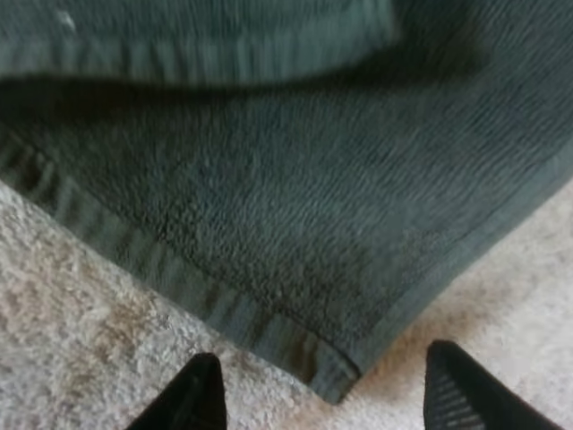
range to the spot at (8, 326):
15.8 centimeters
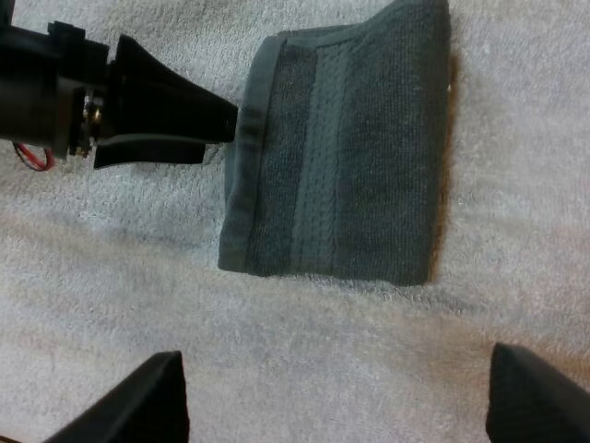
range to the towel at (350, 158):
33.5 centimeters
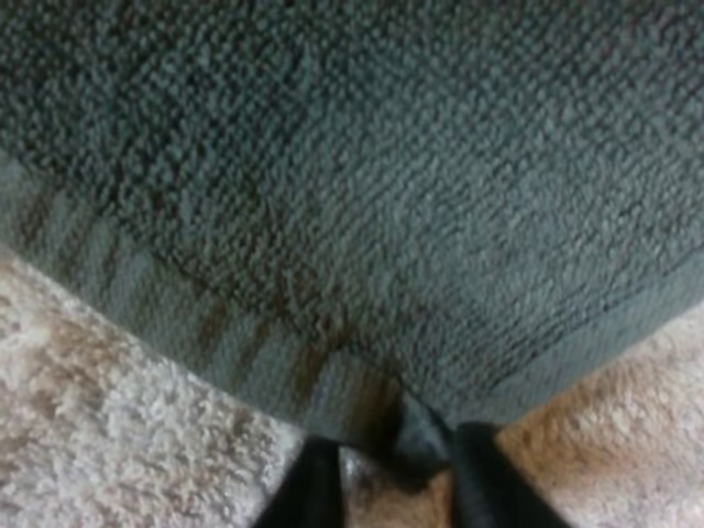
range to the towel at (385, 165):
9.6 centimeters
